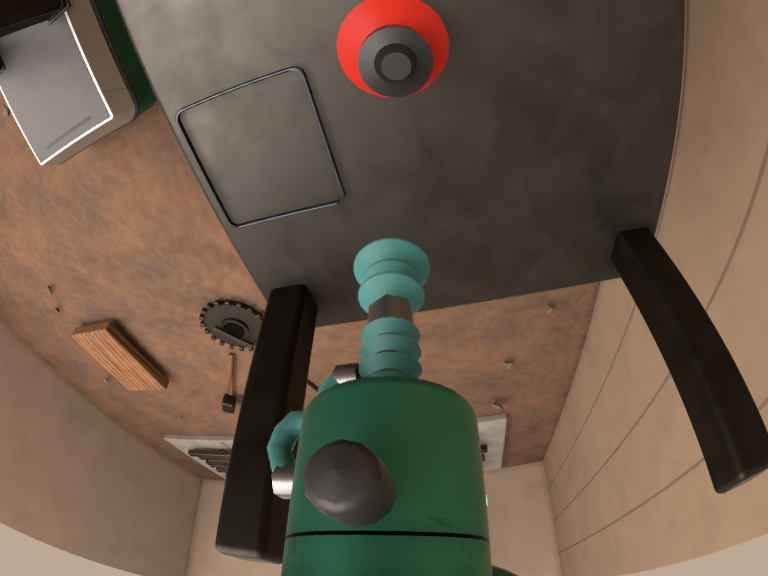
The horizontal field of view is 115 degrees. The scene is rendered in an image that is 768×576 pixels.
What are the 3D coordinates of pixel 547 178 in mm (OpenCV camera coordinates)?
(161, -108, 343)

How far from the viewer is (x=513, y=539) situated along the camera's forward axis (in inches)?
109.76

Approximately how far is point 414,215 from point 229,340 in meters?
1.69

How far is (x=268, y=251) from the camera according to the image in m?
0.41

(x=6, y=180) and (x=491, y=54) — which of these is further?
(x=6, y=180)

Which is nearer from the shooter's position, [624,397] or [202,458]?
[624,397]

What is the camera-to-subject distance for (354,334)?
1820mm

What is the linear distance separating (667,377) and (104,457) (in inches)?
156.09

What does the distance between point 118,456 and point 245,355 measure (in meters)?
2.22

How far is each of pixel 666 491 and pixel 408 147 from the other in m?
1.48

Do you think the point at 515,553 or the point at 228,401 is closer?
the point at 228,401

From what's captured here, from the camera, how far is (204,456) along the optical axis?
2835 millimetres

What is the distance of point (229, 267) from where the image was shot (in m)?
1.52

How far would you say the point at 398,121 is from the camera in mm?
308

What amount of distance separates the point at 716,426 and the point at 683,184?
906mm

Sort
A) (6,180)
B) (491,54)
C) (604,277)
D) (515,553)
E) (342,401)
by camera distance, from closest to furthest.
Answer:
1. (342,401)
2. (491,54)
3. (604,277)
4. (6,180)
5. (515,553)

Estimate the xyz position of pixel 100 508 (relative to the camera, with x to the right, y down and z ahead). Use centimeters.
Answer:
(-246.9, 192.0, 229.7)

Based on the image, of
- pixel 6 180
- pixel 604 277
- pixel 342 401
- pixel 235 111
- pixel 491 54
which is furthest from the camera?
pixel 6 180

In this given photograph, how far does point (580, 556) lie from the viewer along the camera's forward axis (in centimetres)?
195.8

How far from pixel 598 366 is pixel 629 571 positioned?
42.20 inches

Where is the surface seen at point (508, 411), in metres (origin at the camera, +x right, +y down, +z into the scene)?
(0.849, 0.842, 2.428)

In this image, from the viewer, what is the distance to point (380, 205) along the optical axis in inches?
14.52

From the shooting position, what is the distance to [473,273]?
43.2 centimetres
